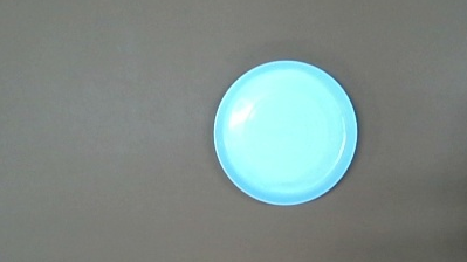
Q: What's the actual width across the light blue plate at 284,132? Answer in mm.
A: 184 mm wide.
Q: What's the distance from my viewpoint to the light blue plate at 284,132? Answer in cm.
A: Maybe 59.7 cm.
